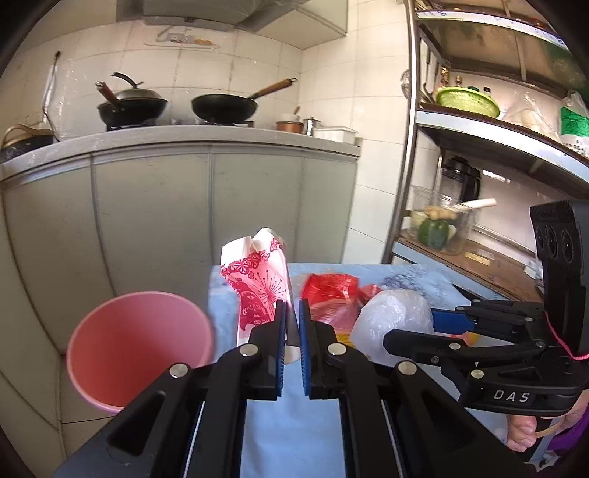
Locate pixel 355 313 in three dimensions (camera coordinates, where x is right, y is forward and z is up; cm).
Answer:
(8.5, 29.2, -8.7)

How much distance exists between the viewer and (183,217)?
26.68 inches

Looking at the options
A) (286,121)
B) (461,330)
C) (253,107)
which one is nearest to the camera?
(461,330)

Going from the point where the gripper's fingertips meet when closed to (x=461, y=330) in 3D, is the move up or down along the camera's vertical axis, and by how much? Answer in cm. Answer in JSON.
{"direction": "down", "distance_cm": 2.6}

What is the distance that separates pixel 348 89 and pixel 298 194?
733mm

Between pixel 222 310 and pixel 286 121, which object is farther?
pixel 286 121

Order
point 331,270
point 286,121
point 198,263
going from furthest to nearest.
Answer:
point 286,121, point 198,263, point 331,270

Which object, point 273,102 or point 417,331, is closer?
point 417,331

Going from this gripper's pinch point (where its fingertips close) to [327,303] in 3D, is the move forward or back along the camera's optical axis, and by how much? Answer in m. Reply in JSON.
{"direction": "forward", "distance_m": 0.149}

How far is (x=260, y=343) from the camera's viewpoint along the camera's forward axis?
88mm

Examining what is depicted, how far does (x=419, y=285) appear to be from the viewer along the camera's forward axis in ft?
1.457

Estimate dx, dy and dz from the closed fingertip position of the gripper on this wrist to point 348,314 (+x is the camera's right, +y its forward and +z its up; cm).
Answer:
(7.4, 15.6, -5.2)

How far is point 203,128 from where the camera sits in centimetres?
59.0

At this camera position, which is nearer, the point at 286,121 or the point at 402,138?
the point at 402,138

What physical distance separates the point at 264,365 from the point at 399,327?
99 millimetres

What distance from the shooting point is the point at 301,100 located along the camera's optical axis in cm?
130.5

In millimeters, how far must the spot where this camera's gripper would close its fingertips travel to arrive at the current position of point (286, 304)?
6

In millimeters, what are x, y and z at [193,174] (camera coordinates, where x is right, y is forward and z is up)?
(-316, 644, 239)

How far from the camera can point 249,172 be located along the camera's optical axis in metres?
0.767

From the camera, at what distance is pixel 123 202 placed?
529 mm

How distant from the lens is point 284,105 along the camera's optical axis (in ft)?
4.268

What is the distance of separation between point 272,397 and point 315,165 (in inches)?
38.39

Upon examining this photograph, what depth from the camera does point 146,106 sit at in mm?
596

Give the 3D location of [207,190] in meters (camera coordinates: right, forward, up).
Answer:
(-0.282, 0.696, 0.197)

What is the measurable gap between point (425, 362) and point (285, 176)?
85.3 centimetres

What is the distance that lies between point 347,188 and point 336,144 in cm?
26.0

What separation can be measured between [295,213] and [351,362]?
36.63 inches
